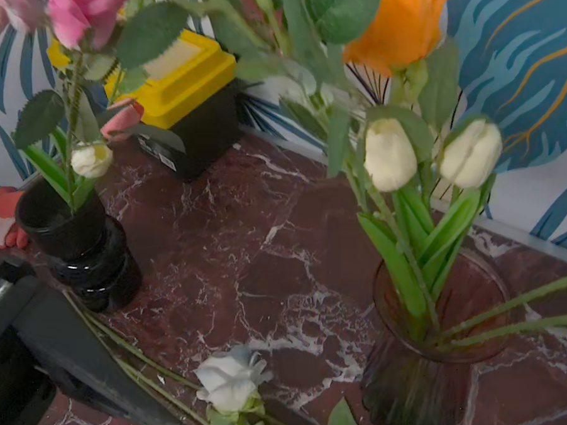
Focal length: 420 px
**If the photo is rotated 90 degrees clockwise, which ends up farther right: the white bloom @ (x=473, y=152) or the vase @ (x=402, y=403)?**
the white bloom

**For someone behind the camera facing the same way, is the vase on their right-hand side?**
yes

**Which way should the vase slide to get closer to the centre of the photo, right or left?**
left

